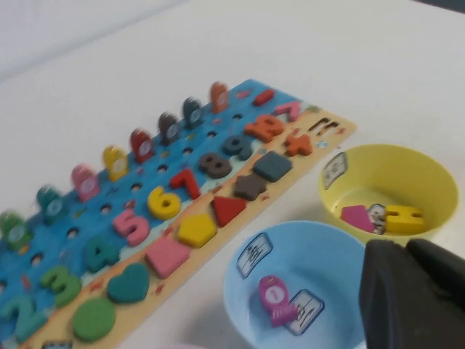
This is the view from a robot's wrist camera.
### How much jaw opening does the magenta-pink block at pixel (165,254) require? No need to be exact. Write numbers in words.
Thirty-four millimetres.

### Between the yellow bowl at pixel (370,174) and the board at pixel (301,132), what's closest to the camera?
The yellow bowl.

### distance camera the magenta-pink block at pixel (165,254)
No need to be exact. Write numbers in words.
Four hundred eighteen millimetres.

